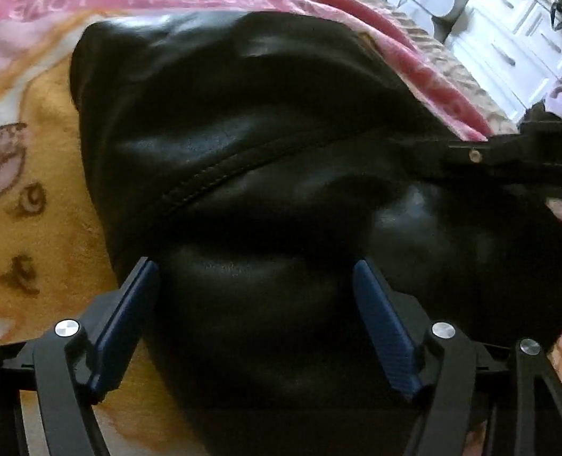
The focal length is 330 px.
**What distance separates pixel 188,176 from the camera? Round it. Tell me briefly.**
Pixel 188,176 sits about 12 centimeters away.

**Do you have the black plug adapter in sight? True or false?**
False.

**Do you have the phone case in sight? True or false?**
False.

